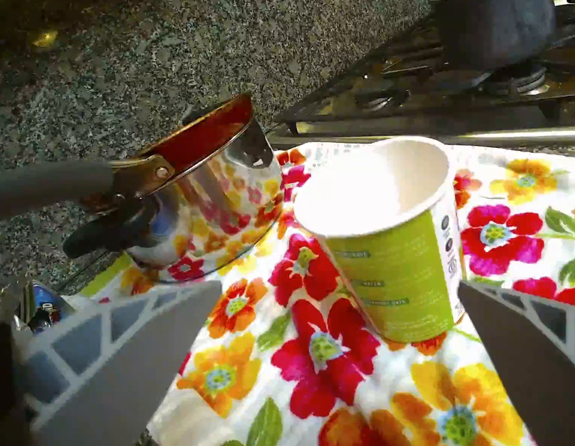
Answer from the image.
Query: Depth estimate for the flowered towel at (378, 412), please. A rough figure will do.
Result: 180 mm
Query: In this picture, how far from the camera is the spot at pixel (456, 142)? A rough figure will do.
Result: 356 mm
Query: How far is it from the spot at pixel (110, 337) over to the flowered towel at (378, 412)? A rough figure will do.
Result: 147 mm
